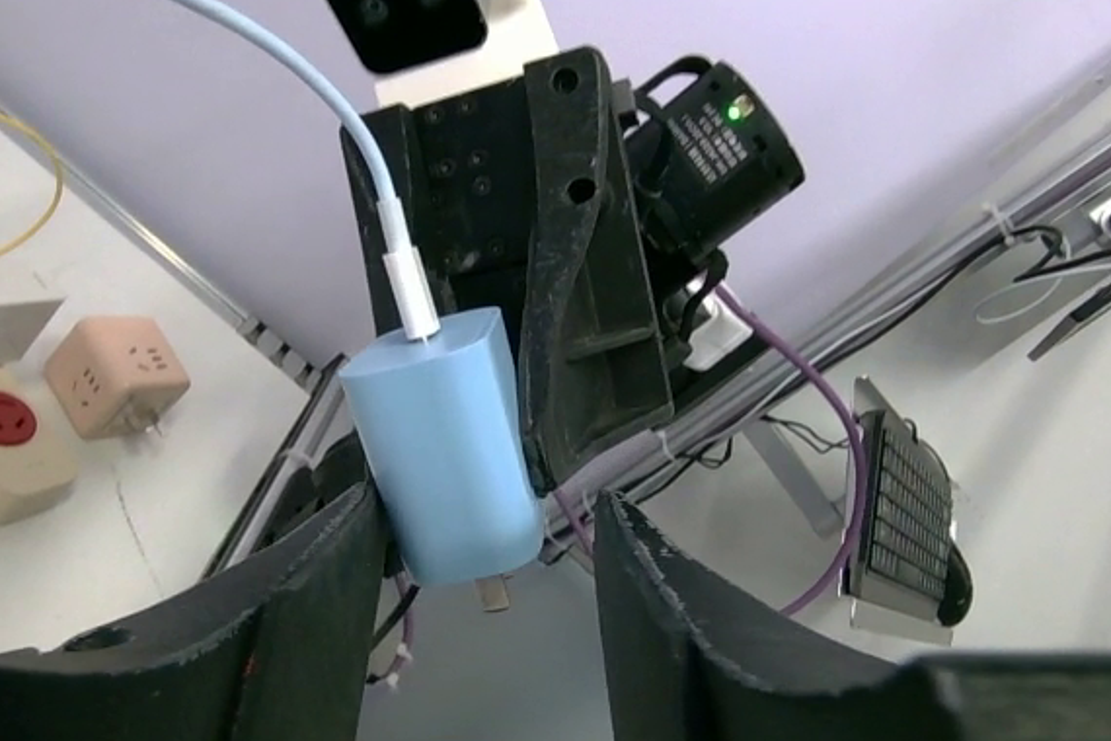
Ignore everything else; how wide is the plug at pixel x=117, y=377 in m?
0.074 m wide.
How far does the camera sit from the cream power strip in m?
The depth is 0.401 m.
camera to the plug at pixel x=117, y=377 distance pls
In m, please.
0.462 m.
